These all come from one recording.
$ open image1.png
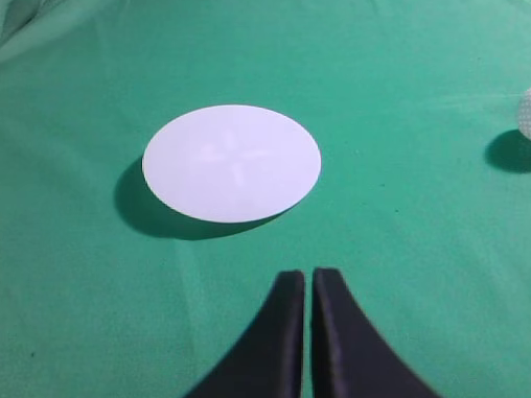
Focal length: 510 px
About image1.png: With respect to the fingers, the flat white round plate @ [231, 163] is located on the left.
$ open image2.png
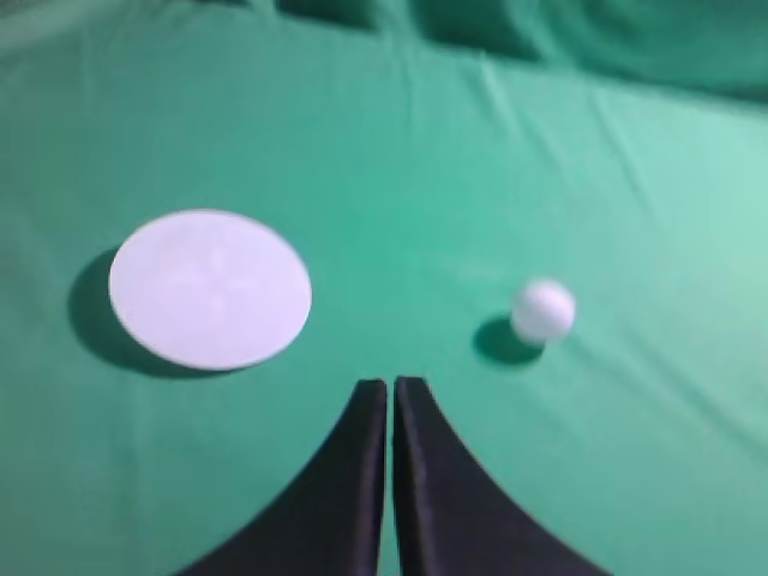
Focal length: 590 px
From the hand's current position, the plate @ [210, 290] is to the left.
